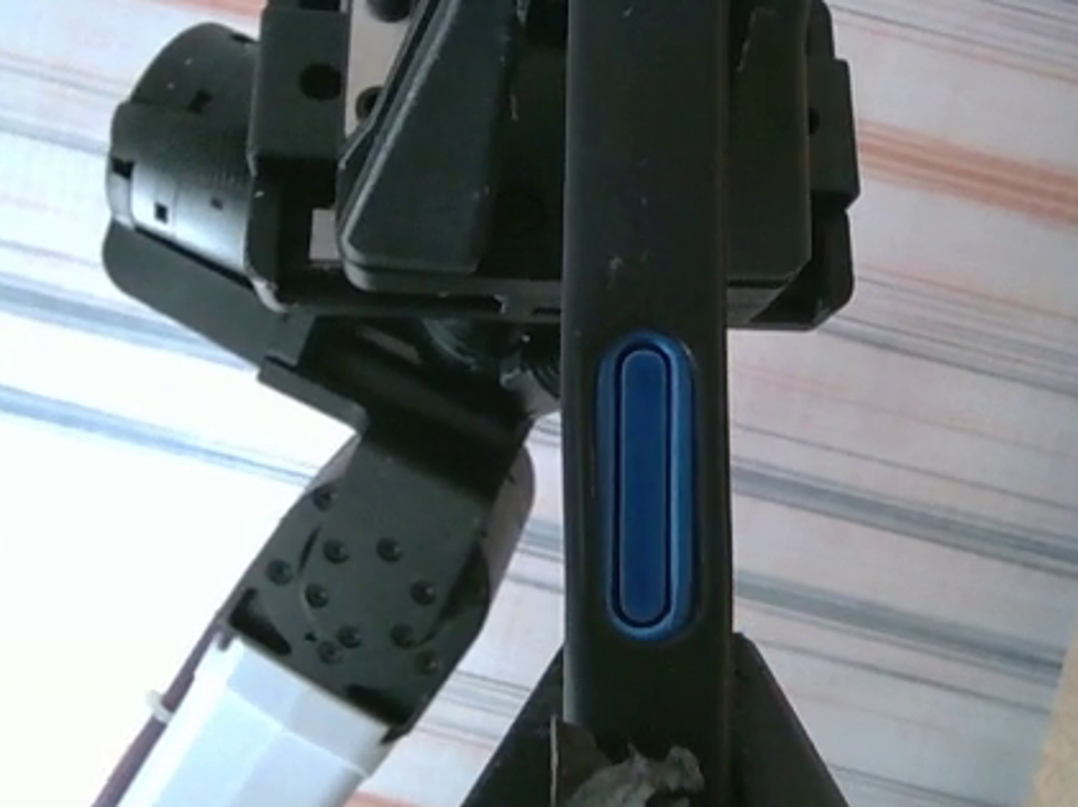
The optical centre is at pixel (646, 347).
**Question:** pos of the blue oblong button relative to cam, x forward, y left, z up, in centimetres
**Answer:** 7.3, 0.0, -1.0

